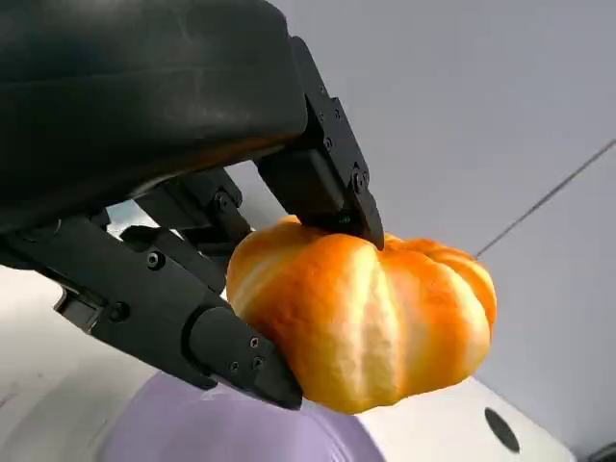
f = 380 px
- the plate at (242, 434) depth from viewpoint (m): 0.240
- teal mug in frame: N
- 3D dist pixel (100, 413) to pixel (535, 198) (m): 0.422
